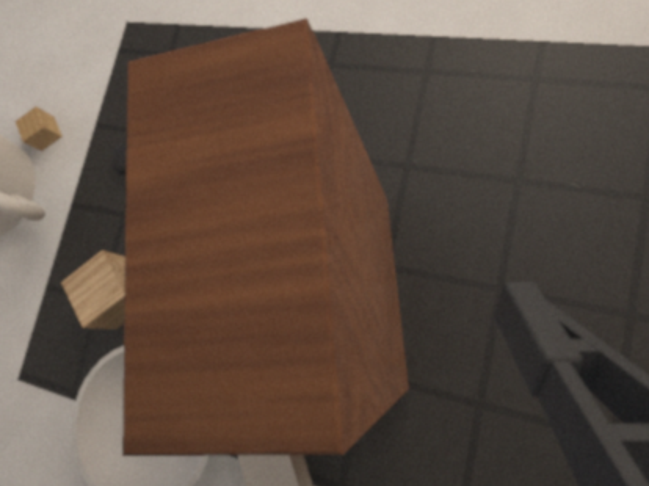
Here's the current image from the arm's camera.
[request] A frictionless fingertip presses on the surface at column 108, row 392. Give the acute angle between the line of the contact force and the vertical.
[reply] Around 44 deg.
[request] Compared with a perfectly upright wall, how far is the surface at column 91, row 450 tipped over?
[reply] Around 36 deg.
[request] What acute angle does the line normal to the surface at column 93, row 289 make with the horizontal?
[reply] Around 90 deg.
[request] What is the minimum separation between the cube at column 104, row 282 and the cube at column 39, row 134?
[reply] Around 11.0 cm.
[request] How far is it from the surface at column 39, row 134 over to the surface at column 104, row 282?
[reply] Around 12.9 cm.
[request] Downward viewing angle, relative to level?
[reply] Around 73 deg.
